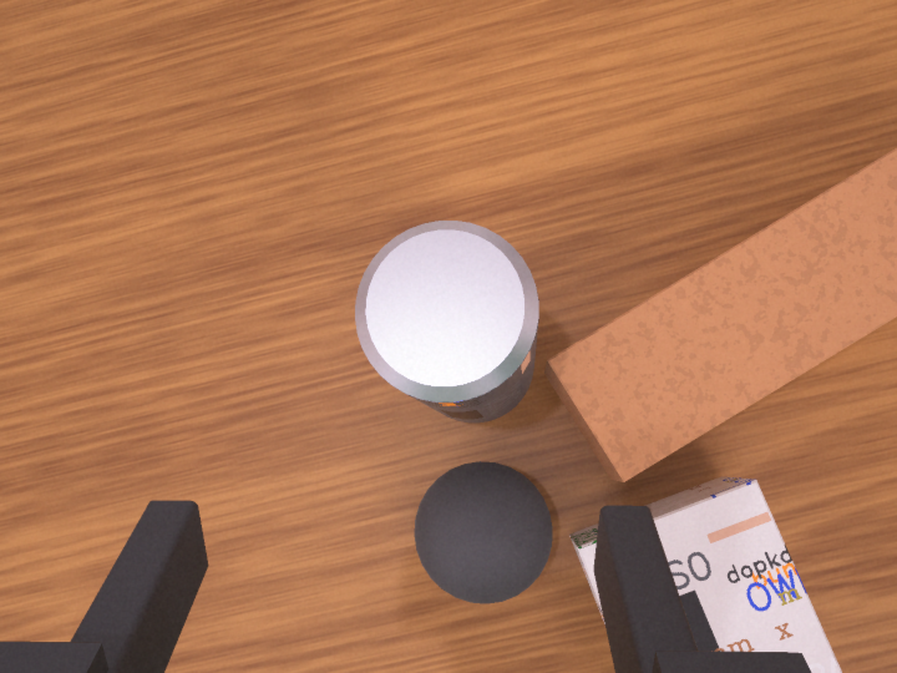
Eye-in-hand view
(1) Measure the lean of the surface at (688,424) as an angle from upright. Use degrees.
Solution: 90°
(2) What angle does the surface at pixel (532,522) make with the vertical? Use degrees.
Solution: 42°
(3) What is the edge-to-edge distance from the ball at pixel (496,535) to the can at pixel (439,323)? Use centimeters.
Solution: 1.7 centimetres
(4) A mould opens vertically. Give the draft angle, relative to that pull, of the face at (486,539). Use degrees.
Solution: 83°
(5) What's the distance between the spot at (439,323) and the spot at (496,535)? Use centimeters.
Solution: 10.3 centimetres
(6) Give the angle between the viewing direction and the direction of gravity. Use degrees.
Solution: 11°
